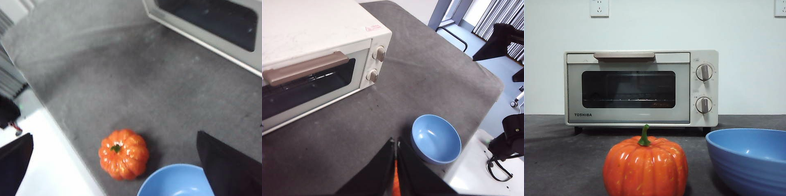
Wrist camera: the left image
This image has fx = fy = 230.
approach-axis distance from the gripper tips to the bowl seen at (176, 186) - 156 millimeters
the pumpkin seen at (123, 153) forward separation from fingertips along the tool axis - 190 millimeters
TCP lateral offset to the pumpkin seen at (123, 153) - right by 13 millimeters
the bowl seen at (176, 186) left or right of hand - right
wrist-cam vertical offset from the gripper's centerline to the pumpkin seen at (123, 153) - down by 159 millimeters
